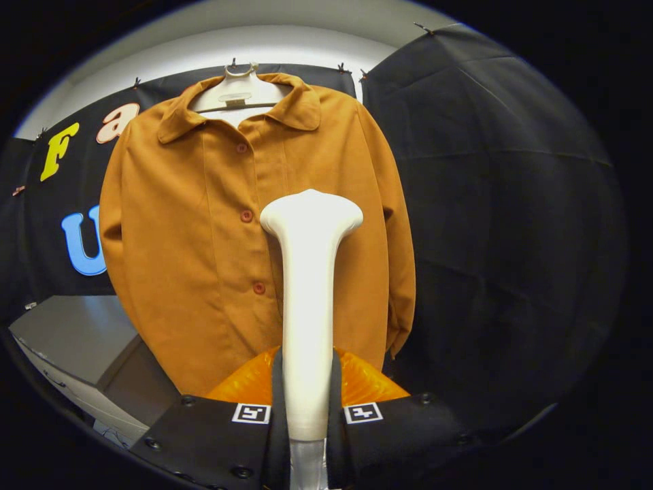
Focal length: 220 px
Q: Along the viewing direction, how far away is the rust-orange shirt located at (x=195, y=238)?
A: 5.1 in B: 9.0 in
A: B: 9.0 in
Q: Tell me the distance from the viewpoint to point (x=181, y=223).
A: 15.2 in B: 8.9 in C: 44.7 in D: 26.1 in
A: B: 8.9 in
Q: What depth does the camera see point (x=441, y=235) at?
A: 49.7 in B: 24.7 in
A: B: 24.7 in
Q: What is the distance between the camera and point (x=264, y=378)?
A: 5.4 in B: 3.5 in
A: B: 3.5 in
Q: I want the one farther from the camera, point (x=201, y=302) or point (x=344, y=155).
A: point (x=344, y=155) B: point (x=201, y=302)
A: A: point (x=344, y=155)
Q: Where along the depth axis is point (x=191, y=251), counting from the camera?
A: 8.9 in B: 16.7 in
A: A: 8.9 in
